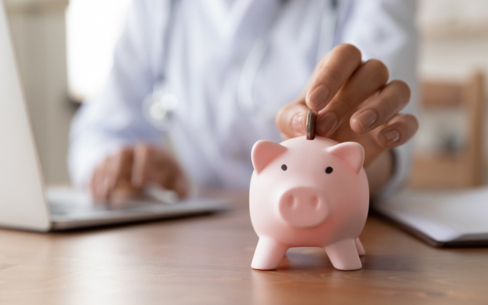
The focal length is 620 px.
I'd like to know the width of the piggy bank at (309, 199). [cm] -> about 8.5 centimeters
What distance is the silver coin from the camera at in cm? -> about 45.8 centimeters
